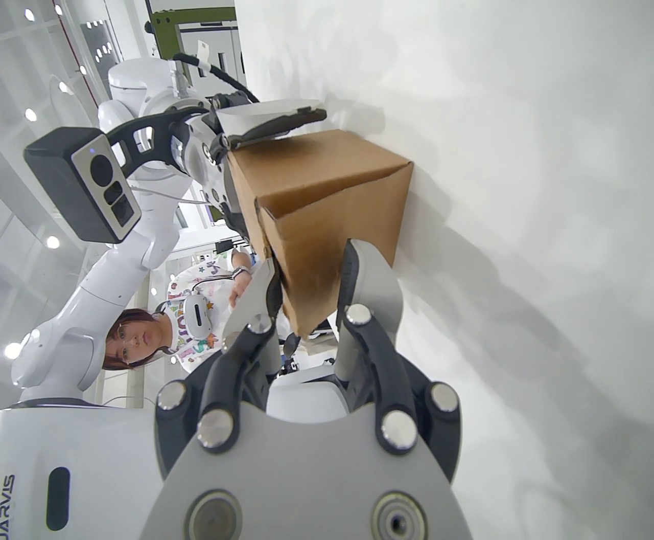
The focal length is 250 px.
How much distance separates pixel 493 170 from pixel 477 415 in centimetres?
12.6

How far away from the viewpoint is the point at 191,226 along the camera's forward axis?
5.132m

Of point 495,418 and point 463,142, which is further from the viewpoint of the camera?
point 495,418

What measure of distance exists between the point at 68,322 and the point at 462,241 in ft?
1.987

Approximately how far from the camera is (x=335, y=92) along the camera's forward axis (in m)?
0.171

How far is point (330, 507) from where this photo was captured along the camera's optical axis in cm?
4.4

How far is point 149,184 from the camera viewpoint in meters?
0.298

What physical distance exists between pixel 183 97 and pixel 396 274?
0.235 meters

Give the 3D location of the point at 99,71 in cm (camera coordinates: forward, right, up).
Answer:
(412.8, -423.6, 347.8)

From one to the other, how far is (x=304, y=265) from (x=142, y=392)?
515.2 centimetres

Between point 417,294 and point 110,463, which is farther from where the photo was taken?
point 110,463

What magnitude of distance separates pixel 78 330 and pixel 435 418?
1.976ft

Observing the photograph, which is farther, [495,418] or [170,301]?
[170,301]

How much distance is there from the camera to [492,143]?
8.2 centimetres

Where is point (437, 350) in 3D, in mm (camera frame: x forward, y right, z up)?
(146, 69, -57)

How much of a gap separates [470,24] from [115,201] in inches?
7.85

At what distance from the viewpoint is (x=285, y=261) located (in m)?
0.105

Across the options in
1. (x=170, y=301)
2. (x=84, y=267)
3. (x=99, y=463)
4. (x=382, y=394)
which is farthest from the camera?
(x=84, y=267)

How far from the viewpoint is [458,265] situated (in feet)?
0.368

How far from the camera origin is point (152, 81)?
0.707 ft

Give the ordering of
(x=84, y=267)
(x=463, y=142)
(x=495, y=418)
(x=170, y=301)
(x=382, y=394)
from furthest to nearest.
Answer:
(x=84, y=267), (x=170, y=301), (x=495, y=418), (x=463, y=142), (x=382, y=394)

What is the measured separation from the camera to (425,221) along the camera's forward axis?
0.410 feet

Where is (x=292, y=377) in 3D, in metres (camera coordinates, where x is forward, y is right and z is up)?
(0.535, -0.072, -0.267)
